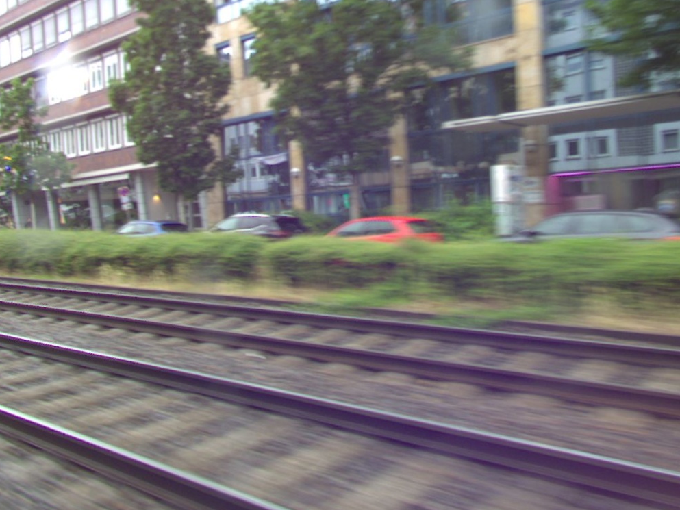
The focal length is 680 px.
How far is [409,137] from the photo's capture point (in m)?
23.4

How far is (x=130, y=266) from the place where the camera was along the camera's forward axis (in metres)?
14.6

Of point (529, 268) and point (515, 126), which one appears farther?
point (515, 126)

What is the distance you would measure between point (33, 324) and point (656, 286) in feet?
27.0

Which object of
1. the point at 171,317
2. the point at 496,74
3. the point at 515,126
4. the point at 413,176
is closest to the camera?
the point at 171,317

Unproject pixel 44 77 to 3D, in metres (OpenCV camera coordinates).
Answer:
(-17.28, -10.10, 39.07)

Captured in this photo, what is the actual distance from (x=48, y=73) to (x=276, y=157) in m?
19.3

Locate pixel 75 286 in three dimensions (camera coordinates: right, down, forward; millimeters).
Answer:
(-5600, 641, 14362)

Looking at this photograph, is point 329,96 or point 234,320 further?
point 329,96

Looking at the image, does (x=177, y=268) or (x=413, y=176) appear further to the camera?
(x=413, y=176)

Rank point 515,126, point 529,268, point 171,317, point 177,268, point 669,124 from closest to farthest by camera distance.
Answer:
point 529,268 → point 171,317 → point 177,268 → point 669,124 → point 515,126

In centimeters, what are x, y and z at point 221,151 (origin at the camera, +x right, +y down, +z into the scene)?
(-522, -443, 2973)

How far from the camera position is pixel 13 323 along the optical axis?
32.2 ft

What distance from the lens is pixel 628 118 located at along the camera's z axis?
19054mm

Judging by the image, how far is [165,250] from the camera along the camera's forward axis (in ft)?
43.7

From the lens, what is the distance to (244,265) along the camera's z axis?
41.5ft

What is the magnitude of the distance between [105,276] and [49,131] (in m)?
28.5

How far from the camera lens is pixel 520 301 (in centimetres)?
880

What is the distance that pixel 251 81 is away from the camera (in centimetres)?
2808

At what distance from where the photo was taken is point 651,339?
7.19 meters

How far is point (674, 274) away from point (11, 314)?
941cm

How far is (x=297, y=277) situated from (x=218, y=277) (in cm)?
202

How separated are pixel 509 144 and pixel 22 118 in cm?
2469
